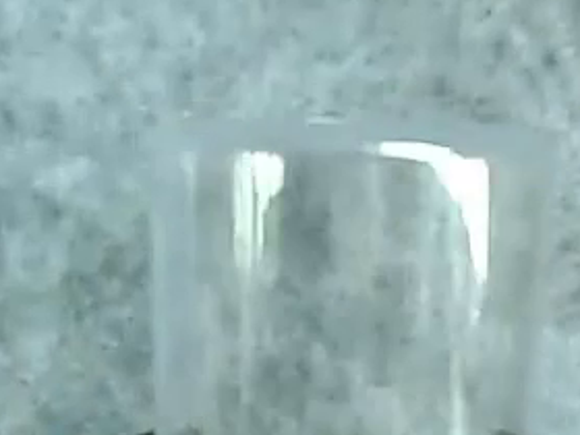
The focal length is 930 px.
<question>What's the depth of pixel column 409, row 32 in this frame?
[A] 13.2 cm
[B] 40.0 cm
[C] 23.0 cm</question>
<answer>A</answer>
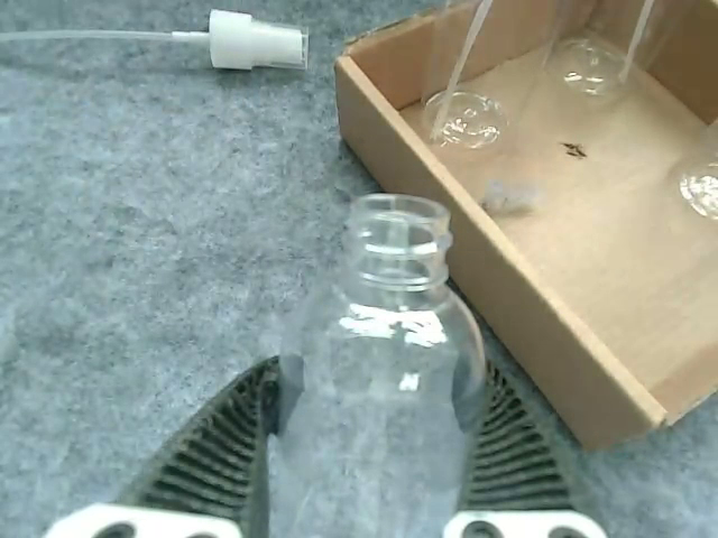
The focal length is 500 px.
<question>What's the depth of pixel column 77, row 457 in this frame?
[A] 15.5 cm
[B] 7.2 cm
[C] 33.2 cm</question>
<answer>A</answer>
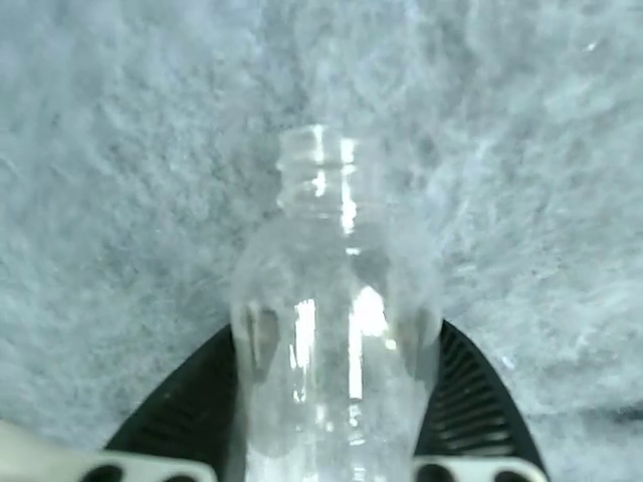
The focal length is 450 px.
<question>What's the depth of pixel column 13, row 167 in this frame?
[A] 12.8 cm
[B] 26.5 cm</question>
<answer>A</answer>
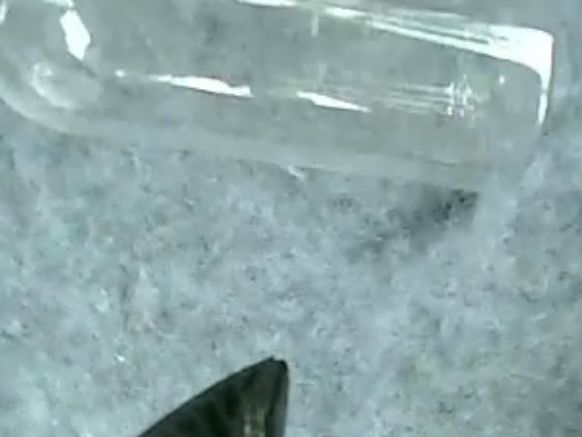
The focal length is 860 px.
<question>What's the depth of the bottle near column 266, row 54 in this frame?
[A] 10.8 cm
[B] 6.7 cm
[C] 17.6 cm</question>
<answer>C</answer>
